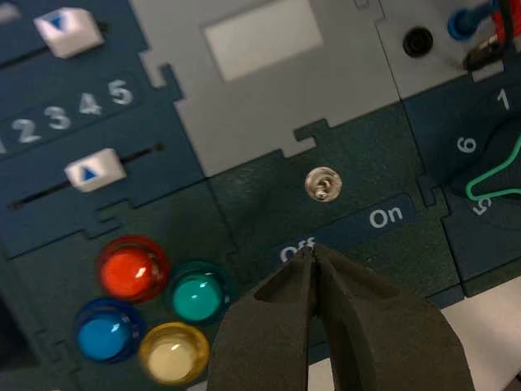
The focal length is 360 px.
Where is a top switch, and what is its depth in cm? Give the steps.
Pixel: (322, 182)
Opposite edges: (305, 184), (342, 184)
Size in the image = 342 - 305 = 37 px
Actual size ≈ 1.8 cm
Depth = focal length * actual size / size in the image = 360 * 1.8 / 37 = 17.5 cm
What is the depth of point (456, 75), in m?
0.169
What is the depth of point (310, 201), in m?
0.171
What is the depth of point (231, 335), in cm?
7.4
